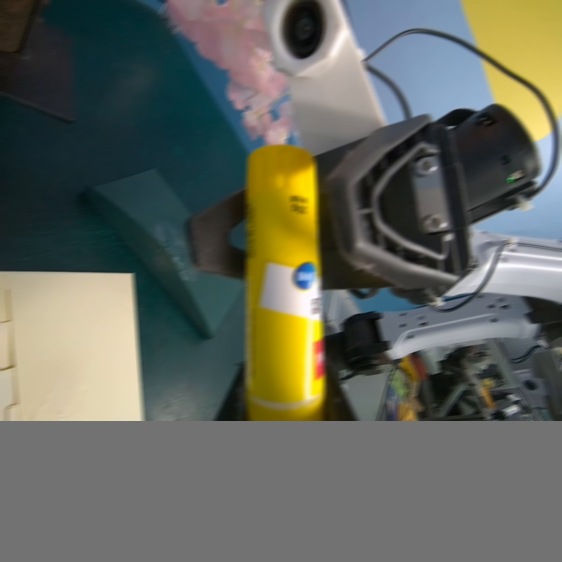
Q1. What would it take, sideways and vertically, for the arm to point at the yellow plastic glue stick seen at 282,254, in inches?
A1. 0.0 inches to the left and 1.8 inches up

